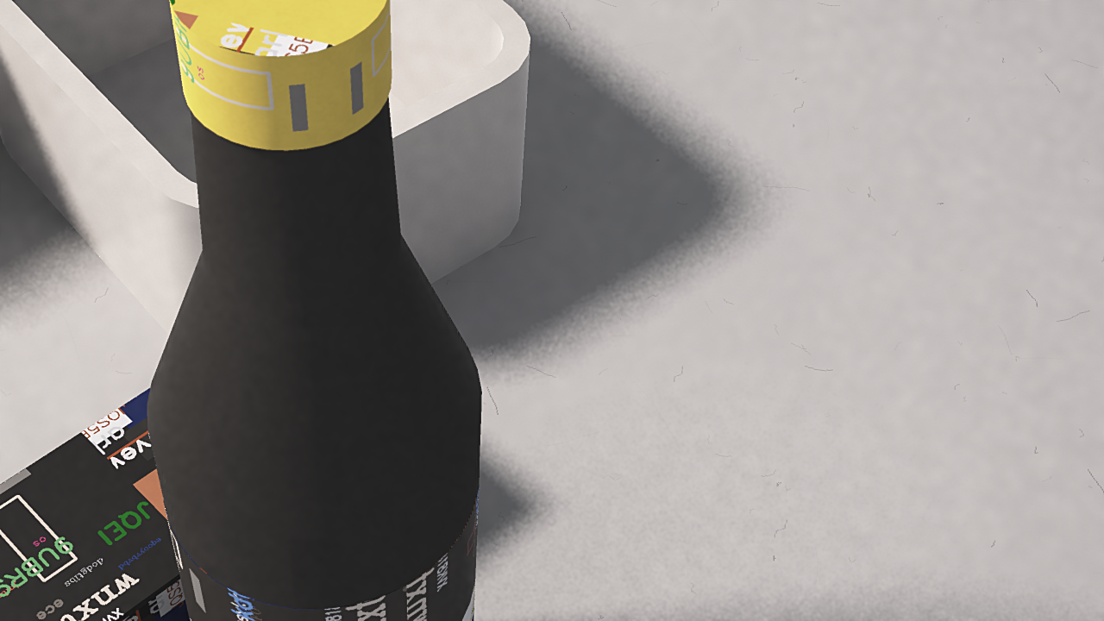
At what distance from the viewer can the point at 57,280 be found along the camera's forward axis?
0.49m

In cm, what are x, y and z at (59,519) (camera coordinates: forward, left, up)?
(38.7, 11.8, -5.0)

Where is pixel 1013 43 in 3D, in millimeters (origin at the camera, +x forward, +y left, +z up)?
(587, -168, 97)

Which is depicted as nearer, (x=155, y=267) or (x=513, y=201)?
(x=155, y=267)

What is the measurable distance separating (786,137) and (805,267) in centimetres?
6.0

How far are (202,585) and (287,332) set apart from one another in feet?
0.23

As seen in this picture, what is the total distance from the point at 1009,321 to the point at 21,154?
0.31 meters

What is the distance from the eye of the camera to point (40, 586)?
0.38 metres

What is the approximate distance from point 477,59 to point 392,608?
234mm

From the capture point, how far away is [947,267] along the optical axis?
51.2cm

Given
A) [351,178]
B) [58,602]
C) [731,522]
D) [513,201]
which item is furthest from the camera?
[513,201]

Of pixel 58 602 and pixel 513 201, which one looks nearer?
pixel 58 602

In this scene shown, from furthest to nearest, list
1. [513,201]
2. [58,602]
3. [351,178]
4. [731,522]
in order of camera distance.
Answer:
[513,201] → [731,522] → [58,602] → [351,178]

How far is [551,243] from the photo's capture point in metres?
0.51

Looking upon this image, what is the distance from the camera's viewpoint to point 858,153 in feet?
1.79

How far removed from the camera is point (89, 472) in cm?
39.6

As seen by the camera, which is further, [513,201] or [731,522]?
[513,201]

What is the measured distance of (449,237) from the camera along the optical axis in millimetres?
487

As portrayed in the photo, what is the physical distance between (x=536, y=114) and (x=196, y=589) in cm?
27.8

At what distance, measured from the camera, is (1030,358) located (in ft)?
1.61

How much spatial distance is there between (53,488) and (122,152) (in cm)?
9.3

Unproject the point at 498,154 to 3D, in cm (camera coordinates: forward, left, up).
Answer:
(47.7, 1.6, 4.6)

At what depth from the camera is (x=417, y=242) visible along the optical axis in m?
0.48
